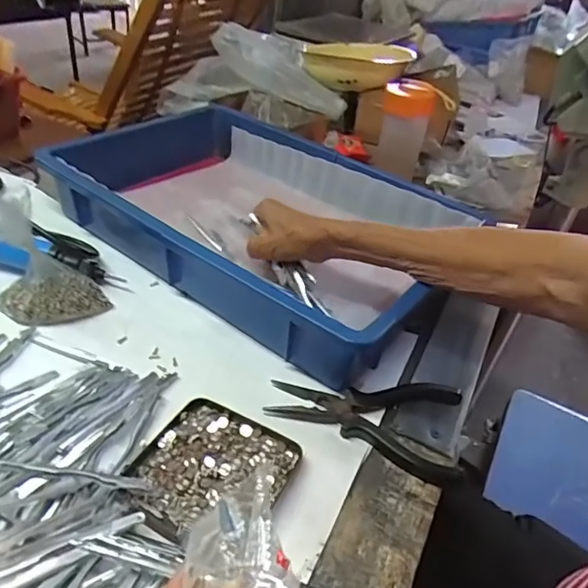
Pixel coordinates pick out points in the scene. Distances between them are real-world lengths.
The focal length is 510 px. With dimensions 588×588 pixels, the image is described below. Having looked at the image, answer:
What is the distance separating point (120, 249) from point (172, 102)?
1.719 ft

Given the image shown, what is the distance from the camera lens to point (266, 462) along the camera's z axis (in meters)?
0.358

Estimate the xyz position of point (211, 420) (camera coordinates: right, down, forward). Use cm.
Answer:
(-6.2, 9.5, 38.1)

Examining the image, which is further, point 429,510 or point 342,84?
point 342,84

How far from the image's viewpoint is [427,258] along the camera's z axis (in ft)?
1.394

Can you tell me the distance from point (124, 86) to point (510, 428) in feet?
4.533

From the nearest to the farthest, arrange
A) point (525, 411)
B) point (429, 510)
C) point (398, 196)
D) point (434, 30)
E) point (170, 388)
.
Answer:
1. point (429, 510)
2. point (170, 388)
3. point (398, 196)
4. point (525, 411)
5. point (434, 30)

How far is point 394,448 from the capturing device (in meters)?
0.379

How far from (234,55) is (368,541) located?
2.804 ft

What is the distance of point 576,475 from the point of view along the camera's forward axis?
1069mm

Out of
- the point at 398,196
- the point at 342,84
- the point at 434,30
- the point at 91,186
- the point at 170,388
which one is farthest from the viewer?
the point at 434,30

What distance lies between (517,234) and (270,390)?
0.230 m

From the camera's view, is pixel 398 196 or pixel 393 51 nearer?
pixel 398 196

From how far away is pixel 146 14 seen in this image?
4.122 feet

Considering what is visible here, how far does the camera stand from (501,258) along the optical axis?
0.384 m

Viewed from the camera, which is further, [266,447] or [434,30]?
[434,30]

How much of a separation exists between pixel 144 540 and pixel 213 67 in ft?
2.886

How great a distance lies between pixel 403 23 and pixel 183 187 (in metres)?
1.399

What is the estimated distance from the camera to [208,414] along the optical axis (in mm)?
387

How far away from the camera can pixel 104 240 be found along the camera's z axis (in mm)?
577

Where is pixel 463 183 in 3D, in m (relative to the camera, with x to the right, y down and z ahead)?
(0.246, -0.160, 0.739)

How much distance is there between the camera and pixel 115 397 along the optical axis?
0.389 meters

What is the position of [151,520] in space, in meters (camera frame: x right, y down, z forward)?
(-0.090, 0.143, 0.321)
